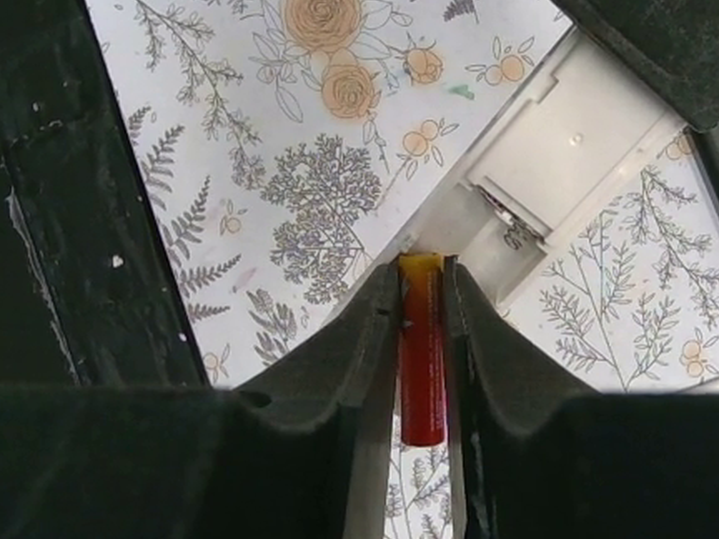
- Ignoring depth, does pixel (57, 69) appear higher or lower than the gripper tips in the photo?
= higher
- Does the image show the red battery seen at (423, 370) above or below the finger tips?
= below
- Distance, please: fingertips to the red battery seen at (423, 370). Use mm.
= 21
